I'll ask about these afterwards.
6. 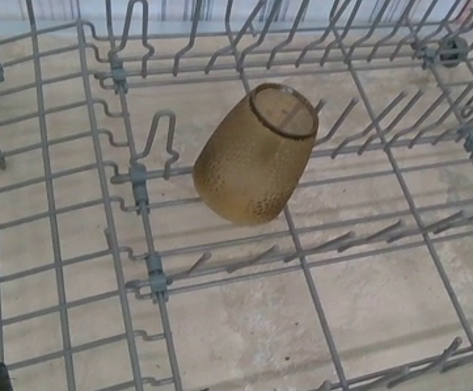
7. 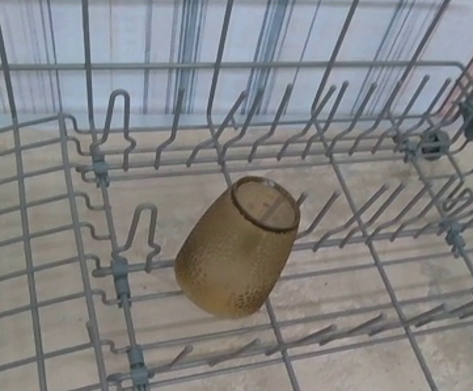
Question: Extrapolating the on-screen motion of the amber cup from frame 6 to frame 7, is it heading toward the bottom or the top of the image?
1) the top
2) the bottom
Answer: 2)

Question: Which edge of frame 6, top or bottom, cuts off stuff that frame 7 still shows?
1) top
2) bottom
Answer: 1)

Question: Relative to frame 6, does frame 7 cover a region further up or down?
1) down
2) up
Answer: 2)

